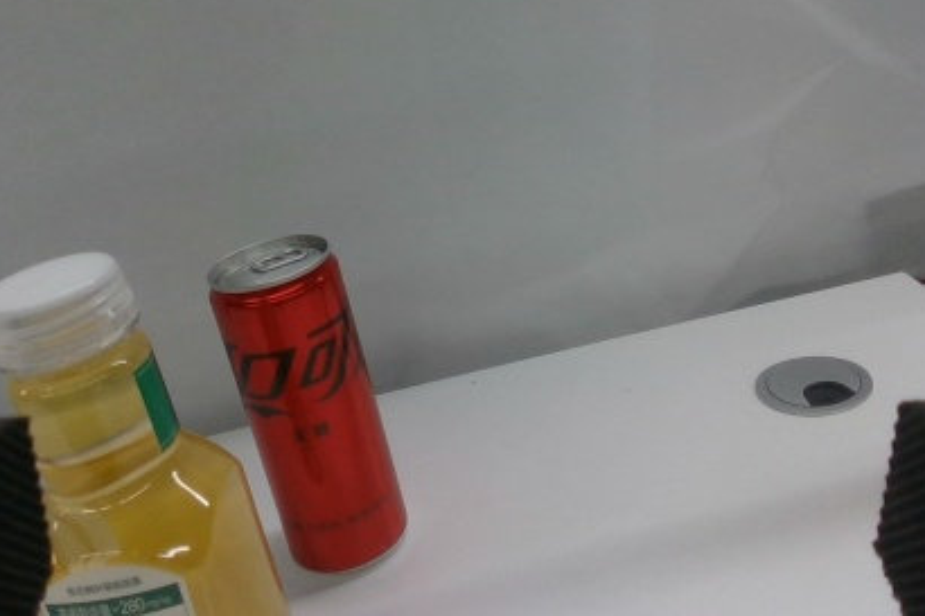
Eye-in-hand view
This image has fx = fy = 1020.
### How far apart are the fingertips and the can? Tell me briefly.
31.9 cm in a straight line.

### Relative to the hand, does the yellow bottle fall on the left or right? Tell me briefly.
Left for the yellow bottle.

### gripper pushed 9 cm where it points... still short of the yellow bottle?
Yes.

